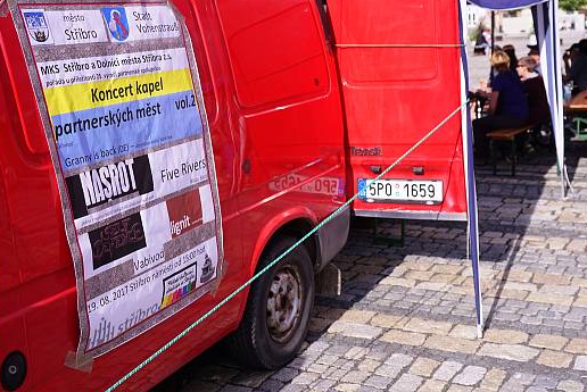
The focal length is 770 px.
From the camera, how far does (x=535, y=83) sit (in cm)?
1034

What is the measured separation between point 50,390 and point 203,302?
1023mm

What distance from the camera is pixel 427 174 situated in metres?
5.82

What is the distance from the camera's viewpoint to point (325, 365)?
486 centimetres

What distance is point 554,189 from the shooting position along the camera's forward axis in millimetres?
9099

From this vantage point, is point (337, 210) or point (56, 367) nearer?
point (56, 367)

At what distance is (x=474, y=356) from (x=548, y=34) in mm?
4964

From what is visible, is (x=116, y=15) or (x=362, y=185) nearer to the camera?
(x=116, y=15)

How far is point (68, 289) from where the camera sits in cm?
312

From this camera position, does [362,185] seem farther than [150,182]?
Yes

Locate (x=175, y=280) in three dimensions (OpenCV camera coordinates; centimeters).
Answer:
(-55, 40, 369)

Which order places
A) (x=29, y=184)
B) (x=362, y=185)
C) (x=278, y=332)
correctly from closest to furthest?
1. (x=29, y=184)
2. (x=278, y=332)
3. (x=362, y=185)

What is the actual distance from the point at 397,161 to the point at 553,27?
3941mm

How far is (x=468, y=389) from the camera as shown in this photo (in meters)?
4.43

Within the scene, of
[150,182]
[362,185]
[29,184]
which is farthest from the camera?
[362,185]

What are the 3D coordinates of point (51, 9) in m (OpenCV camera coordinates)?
(-0.95, -0.74, 3.09)

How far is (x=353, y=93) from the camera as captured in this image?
236 inches

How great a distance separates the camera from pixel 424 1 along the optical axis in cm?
557

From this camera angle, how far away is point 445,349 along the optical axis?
4.97 meters

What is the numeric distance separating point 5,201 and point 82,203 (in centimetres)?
36

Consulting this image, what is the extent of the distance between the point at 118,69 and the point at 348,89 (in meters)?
2.90

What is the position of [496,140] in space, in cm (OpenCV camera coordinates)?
(282, -77, 1045)

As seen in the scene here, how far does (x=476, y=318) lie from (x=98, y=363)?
2945 millimetres
